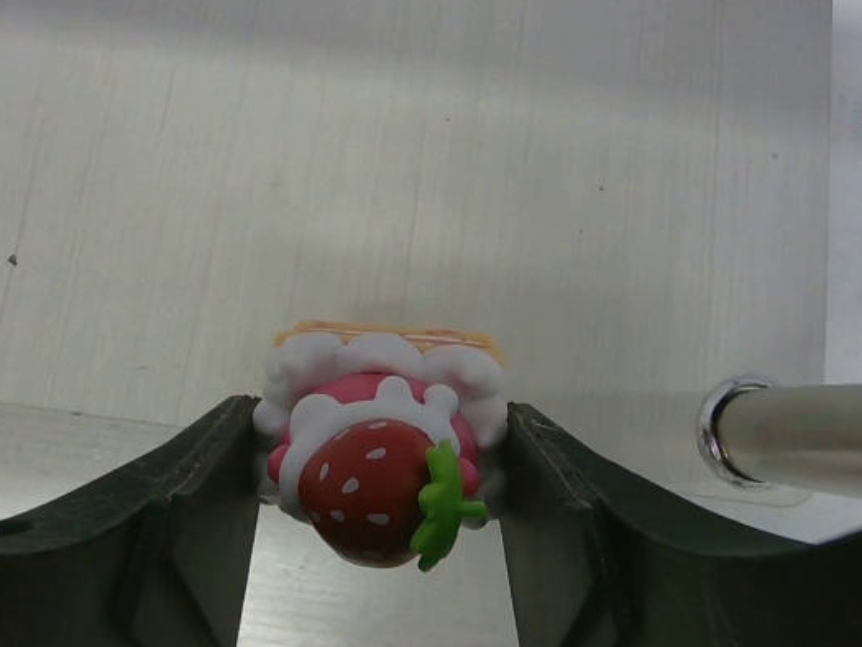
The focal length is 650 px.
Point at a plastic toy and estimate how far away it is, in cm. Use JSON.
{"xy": [380, 422], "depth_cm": 10.8}
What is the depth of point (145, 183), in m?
0.184
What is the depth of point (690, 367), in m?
0.179
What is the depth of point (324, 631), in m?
0.227
